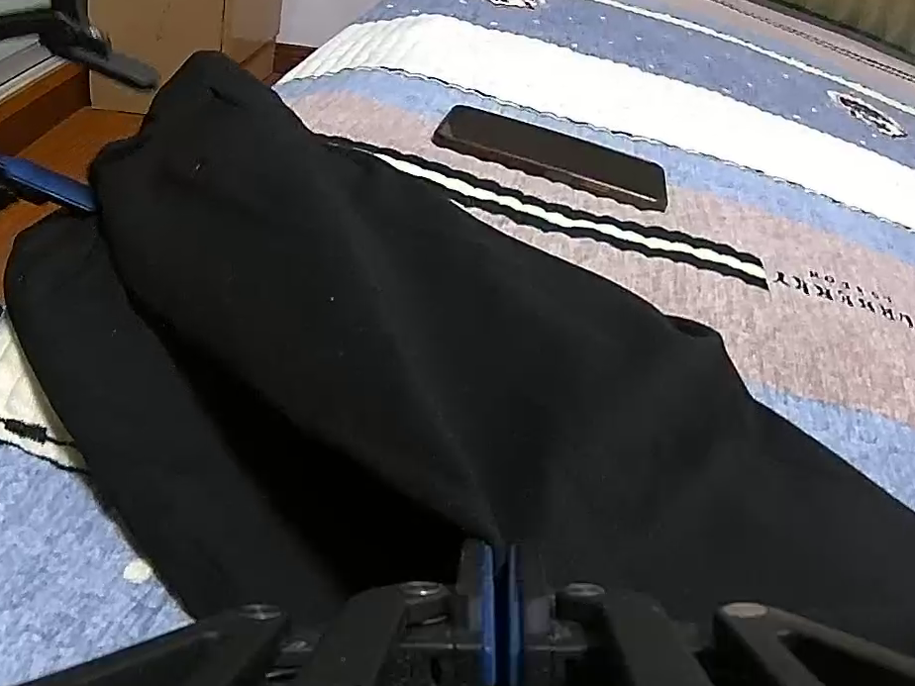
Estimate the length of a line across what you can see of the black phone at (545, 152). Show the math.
Actual size ≈ 16.3 cm
Edge pixels: (442, 121), (665, 189)
Size in pixels = √((665 - 442)² + (189 - 121)²) = 233 px
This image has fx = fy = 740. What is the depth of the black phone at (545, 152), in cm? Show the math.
Distance from the camera = focal length · actual size / size in pixels = 740 · 16.3 / 233 = 51.8 cm
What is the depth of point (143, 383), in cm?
21.2
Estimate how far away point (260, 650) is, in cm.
7.8
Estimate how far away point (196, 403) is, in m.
0.210
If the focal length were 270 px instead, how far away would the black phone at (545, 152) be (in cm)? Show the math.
Distance from the camera = focal length · actual size / size in pixels = 270 · 16.3 / 233 = 18.9 cm
